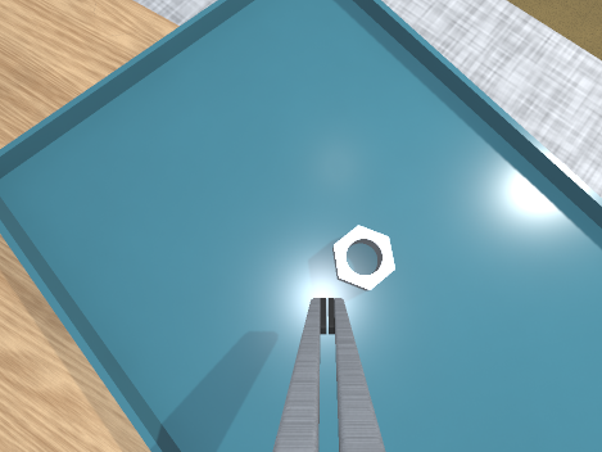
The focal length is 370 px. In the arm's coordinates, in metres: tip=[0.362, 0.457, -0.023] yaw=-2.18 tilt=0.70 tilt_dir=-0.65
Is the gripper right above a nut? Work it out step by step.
Nut: at (379, 249)
Where the gripper would land if lowered straight down: (325, 301)
Offset right in the image ≈ 0.025 m
Offset up in the image ≈ 0.022 m
Image right, in the arm's axes = (cos(yaw), sin(yaw)) = (cos(-2.18), sin(-2.18)) = (-0.572, -0.820)
Image up, in the arm's axes = (-sin(yaw), cos(yaw)) = (0.820, -0.572)
Move = offset right × image right + offset up × image up = 0.025 × (-0.572, -0.820) + 0.022 × (0.820, -0.572) = (0.004, -0.033) m
Goal = tip + move = (0.362, 0.457) + (0.004, -0.033) = (0.366, 0.424) m
Distance to move = √(0.004² + (-0.033)²) = 0.033 m
Lined up (within 0.02 m)? 0.033 ≥ 0.02, so no
